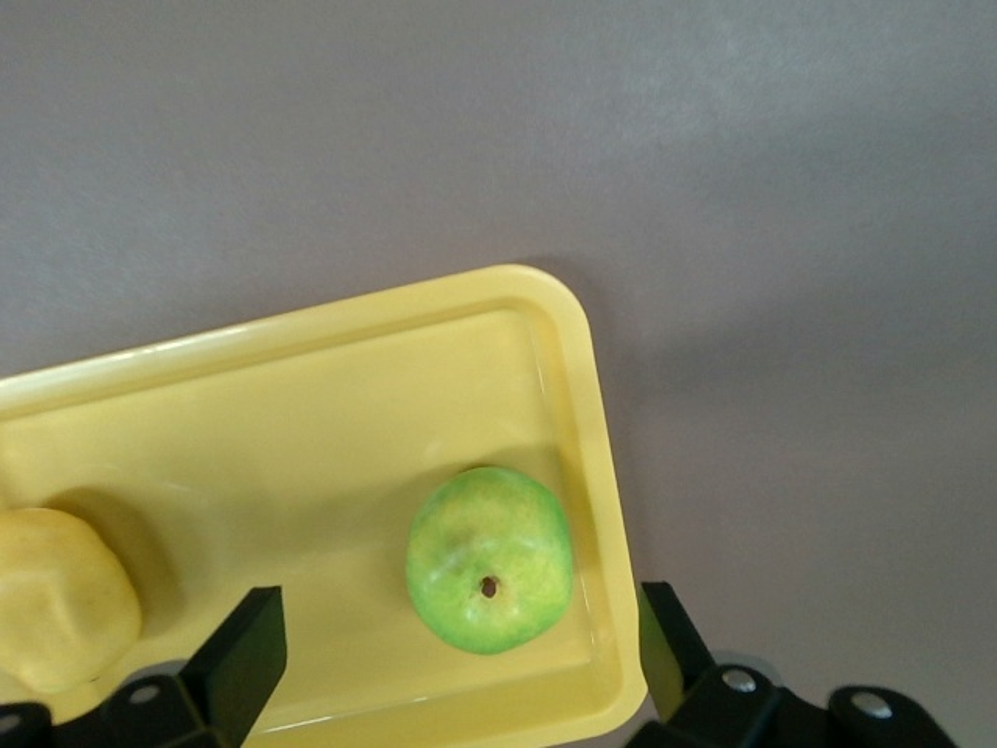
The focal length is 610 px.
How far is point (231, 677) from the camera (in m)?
0.12
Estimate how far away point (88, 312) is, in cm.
28.8
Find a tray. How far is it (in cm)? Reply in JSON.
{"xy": [313, 407], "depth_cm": 30.2}
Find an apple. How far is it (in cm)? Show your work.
Location: (489, 558)
Opposite edges: (489, 466), (489, 653)
Size in the image = 653 - 466 = 187 px
True size ≈ 8.2 cm
Depth = focal length * true size / size in the image = 610 * 8.2 / 187 = 26.7 cm
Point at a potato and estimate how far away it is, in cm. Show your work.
Location: (55, 600)
Opposite edges: (71, 515), (71, 689)
Size in the image = 689 - 515 = 174 px
True size ≈ 8.1 cm
Depth = focal length * true size / size in the image = 610 * 8.1 / 174 = 28.4 cm
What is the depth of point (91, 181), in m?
0.27
